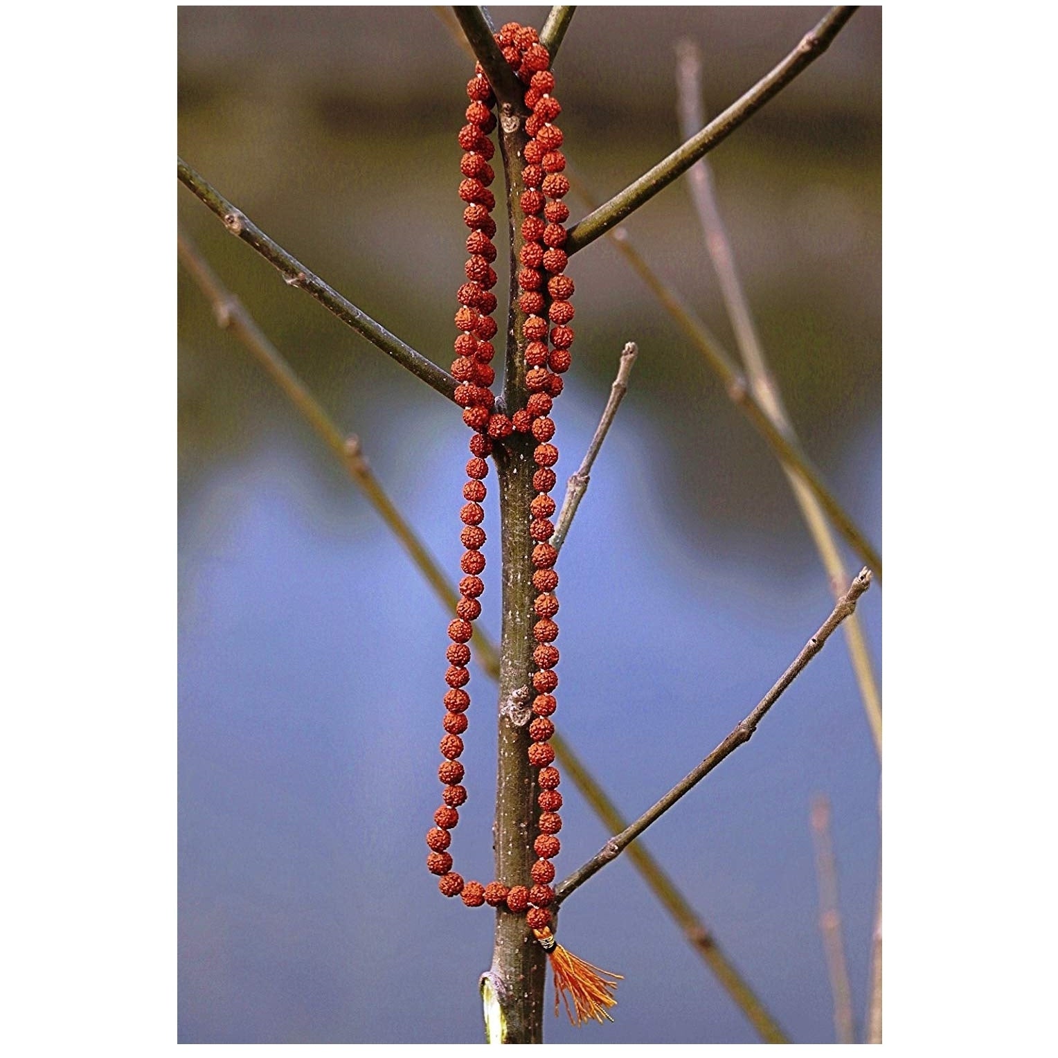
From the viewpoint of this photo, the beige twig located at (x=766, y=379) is 30 in away.
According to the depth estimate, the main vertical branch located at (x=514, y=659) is 22 in from the camera.
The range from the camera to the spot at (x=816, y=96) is 34 in.
